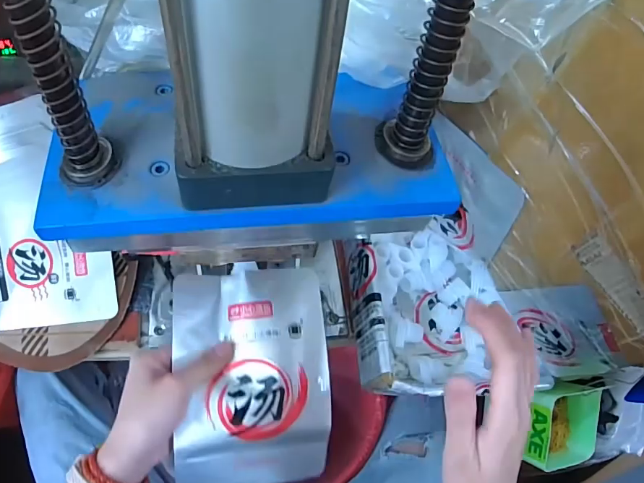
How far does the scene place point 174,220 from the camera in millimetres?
210

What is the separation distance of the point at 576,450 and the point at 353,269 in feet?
1.19

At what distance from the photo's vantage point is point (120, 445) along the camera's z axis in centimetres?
26.9

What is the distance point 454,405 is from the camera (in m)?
0.23

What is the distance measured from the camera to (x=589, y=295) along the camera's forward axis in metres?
0.30

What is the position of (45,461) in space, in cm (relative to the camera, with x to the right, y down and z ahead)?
(-30.7, 26.4, 39.6)

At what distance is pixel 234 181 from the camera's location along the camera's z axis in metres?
0.20

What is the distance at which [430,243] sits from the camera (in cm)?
44.4

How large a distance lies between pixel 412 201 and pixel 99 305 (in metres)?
0.32

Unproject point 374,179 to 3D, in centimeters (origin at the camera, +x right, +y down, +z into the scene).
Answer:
(2.9, -3.3, 23.8)

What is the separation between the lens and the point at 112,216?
0.20m

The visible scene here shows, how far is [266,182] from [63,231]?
107 millimetres

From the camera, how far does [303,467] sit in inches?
13.76

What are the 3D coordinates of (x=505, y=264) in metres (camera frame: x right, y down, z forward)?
(0.163, 0.019, 0.367)

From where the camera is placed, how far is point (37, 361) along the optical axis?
14.42 inches

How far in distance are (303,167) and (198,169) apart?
0.158ft

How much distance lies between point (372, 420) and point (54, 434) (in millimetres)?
412
